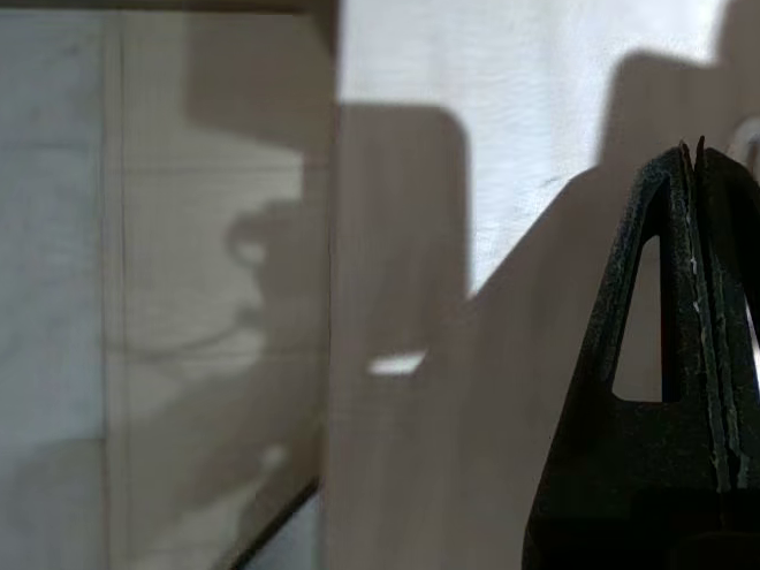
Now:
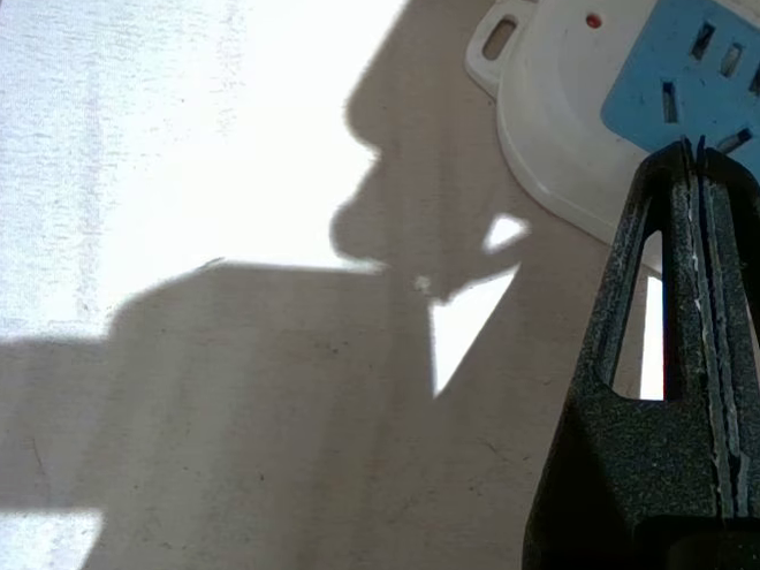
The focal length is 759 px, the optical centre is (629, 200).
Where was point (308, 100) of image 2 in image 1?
[616, 25]
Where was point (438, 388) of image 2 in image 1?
hidden
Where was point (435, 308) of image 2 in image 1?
hidden
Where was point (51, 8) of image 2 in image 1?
out of view
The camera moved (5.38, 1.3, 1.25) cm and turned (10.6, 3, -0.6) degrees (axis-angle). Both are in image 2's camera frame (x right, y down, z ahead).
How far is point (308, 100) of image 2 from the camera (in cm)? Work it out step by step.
Same point in image 1: (616, 25)
Lens distortion: small
Without the rotation = (616, 25) rotated by (-10.6, -3, 0.6) degrees = (578, 168)
Disparity in x = 578 − 308 = 270 px
Pixels from centre = 578 − 629 = -51 px
Depth = (focal length × move right − pixels from centre × move ahead) ÷ disparity = (759 × 5.38 − (-51) × 1.25) ÷ 270 = (4083.42 − (-63.75)) ÷ 270 = 4147.17 ÷ 270 = 15.4 cm
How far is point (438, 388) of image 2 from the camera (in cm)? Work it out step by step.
Same point in image 1: hidden, so can't triangulate
Depth by eye ≈ 14.8 cm
